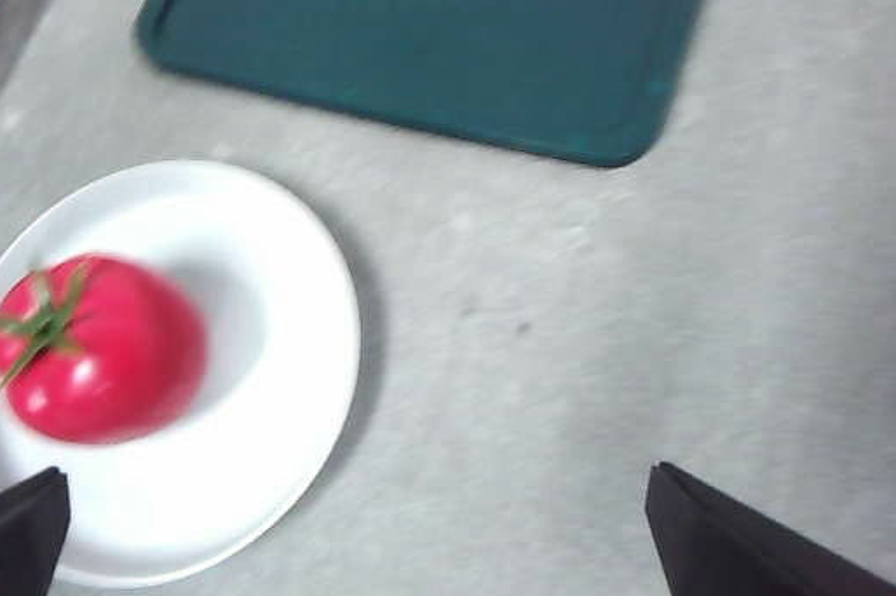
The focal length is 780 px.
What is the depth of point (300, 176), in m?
0.368
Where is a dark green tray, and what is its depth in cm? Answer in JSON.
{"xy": [504, 16], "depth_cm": 36.7}
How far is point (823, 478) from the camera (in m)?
0.279
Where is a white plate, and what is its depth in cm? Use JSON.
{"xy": [171, 501], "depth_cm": 32.5}
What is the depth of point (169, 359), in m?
0.299
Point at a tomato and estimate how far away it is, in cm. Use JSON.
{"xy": [96, 344], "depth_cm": 28.7}
